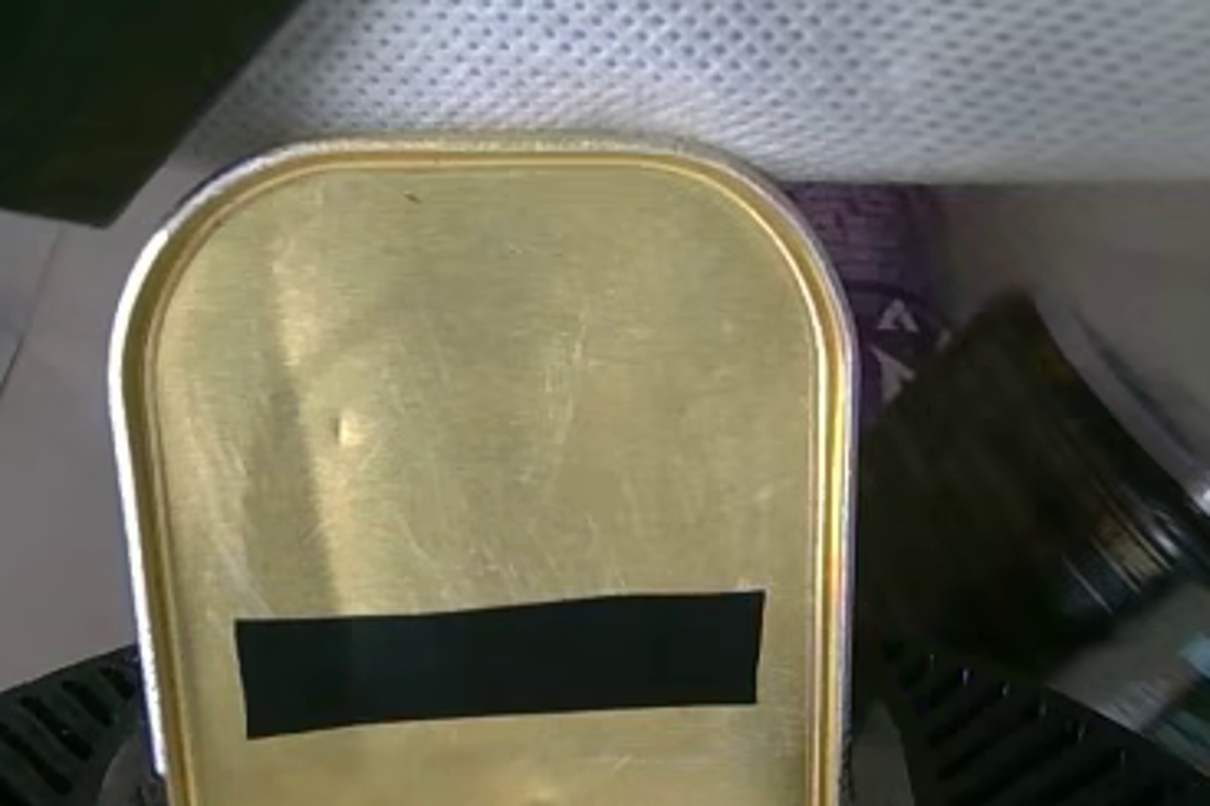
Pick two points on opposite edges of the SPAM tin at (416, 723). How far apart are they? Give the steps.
Real size ~ 5.4 cm
Endpoints: (152, 723), (843, 723)
Apparent size = 843 - 152 = 691 px
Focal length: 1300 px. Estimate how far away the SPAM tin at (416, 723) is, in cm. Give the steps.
Distance from the camera = focal length * real size / apparent size = 1300 * 5.4 / 691 = 10.2 cm
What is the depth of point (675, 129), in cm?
9.6
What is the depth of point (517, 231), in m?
0.10
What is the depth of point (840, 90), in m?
0.10
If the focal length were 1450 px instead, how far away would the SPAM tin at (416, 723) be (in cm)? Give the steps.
Distance from the camera = focal length * real size / apparent size = 1450 * 5.4 / 691 = 11.3 cm
